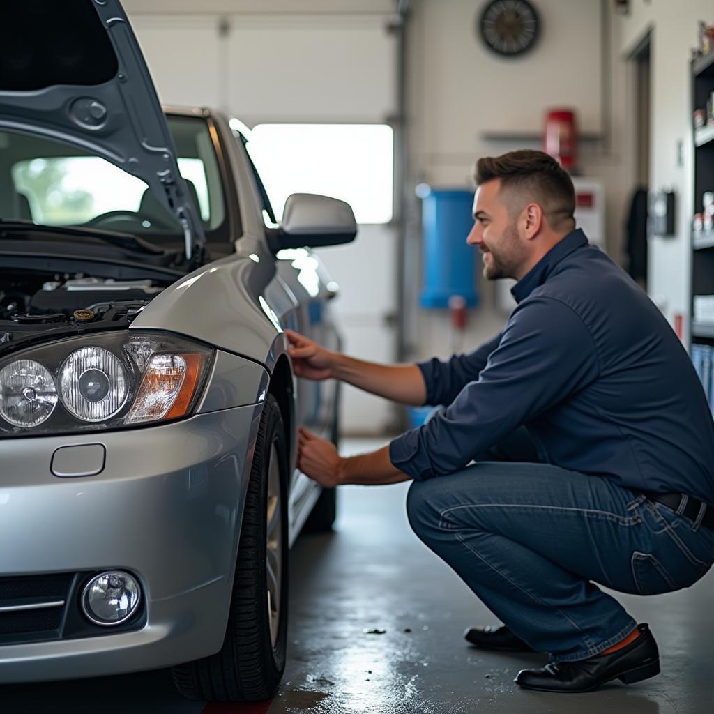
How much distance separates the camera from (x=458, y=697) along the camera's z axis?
2.21 m

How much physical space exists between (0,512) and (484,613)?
173 cm

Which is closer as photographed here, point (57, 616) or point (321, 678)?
point (57, 616)

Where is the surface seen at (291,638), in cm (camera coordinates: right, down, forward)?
(-17, 72, 267)

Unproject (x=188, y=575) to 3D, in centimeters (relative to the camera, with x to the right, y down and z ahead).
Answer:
(-27, 35, 167)

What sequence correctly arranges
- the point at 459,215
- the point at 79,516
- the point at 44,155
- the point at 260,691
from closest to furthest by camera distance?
1. the point at 79,516
2. the point at 260,691
3. the point at 44,155
4. the point at 459,215

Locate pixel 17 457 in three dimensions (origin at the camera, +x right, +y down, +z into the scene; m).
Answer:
(-0.51, 0.15, 1.57)

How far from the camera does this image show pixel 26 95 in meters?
2.25

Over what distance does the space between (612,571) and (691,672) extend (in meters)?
0.39

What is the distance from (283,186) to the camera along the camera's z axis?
7.93 metres

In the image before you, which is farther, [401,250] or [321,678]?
[401,250]

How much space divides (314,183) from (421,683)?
235 inches

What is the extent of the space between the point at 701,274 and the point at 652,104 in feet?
7.86

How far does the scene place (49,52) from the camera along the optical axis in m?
2.14

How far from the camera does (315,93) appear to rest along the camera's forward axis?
7.71 m

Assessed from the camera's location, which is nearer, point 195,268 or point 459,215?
point 195,268

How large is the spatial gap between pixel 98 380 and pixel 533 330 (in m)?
0.96

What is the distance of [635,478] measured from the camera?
221cm

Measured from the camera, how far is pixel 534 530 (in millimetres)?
2213

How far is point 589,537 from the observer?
220 centimetres

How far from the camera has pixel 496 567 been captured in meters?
2.23

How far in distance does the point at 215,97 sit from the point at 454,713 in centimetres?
635

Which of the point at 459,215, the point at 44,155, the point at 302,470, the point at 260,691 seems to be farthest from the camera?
the point at 459,215
